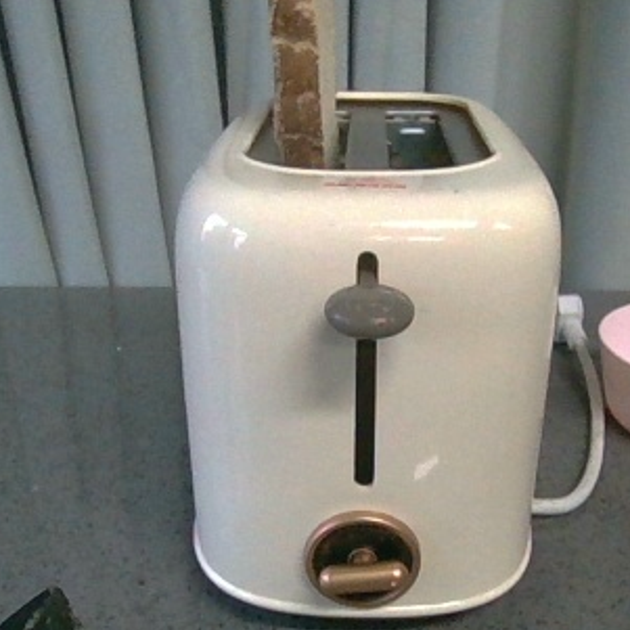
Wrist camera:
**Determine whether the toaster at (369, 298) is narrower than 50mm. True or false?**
False

